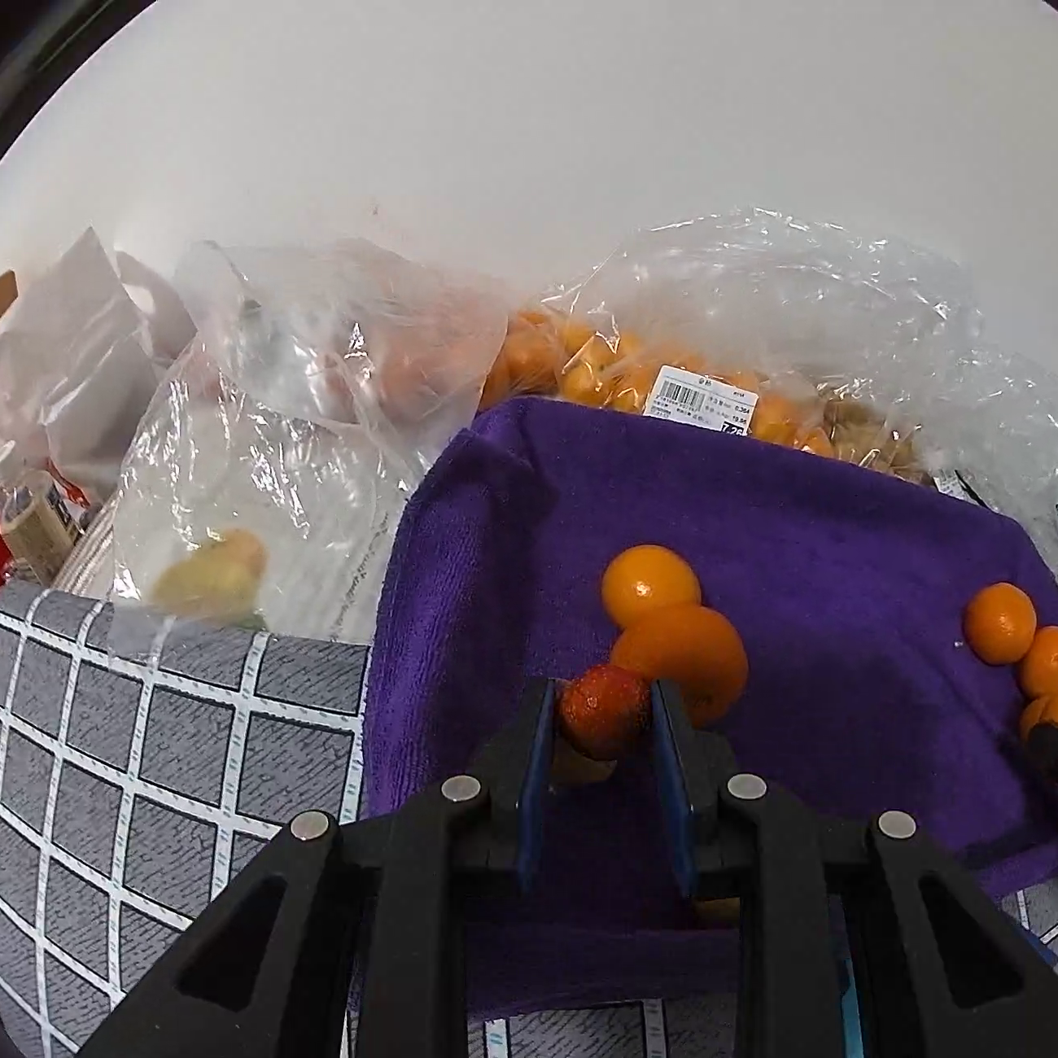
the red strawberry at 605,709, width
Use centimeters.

2.0 centimeters

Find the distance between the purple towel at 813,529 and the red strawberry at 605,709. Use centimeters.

17.3 centimeters

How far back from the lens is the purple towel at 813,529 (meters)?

0.235 meters

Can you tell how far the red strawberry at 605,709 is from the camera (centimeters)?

10.7 centimeters

